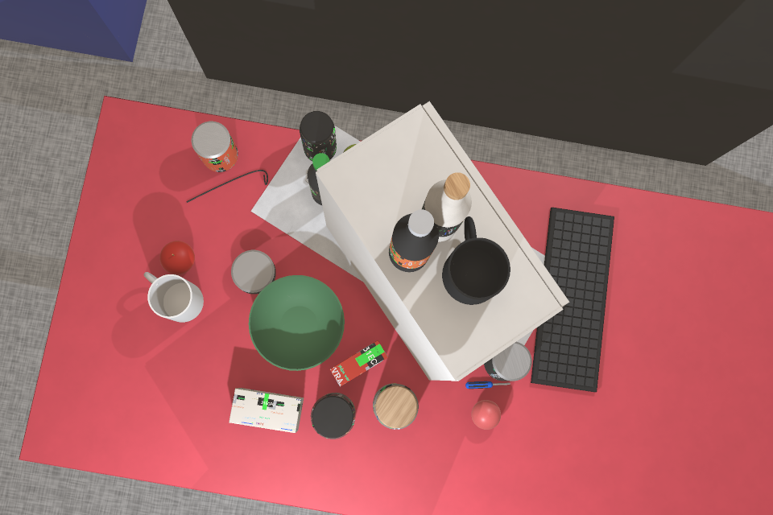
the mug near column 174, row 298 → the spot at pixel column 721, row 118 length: 1.48 metres
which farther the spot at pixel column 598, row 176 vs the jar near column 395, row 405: the spot at pixel column 598, row 176
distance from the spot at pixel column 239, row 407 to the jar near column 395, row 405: 0.29 metres
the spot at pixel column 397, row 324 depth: 1.48 metres
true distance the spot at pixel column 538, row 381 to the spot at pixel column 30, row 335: 1.56 metres
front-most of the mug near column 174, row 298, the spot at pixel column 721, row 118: the mug near column 174, row 298
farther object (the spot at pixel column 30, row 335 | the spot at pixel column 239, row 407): the spot at pixel column 30, row 335
